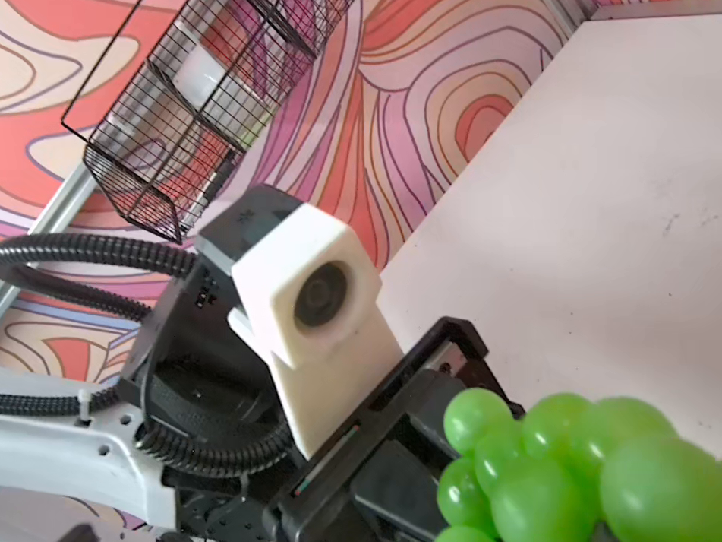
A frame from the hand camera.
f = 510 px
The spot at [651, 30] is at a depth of 57.4 centimetres.
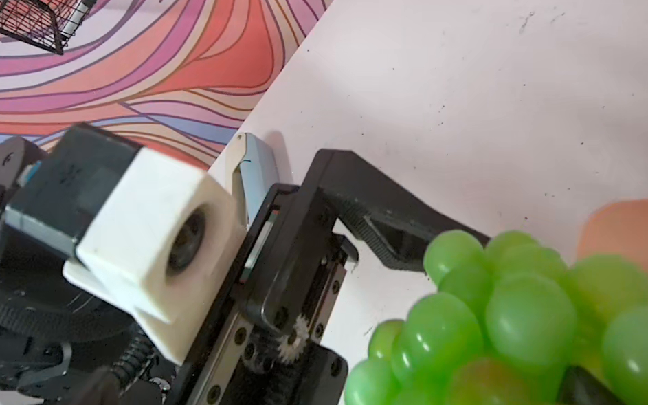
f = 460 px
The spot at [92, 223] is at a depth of 11.1 centimetres.
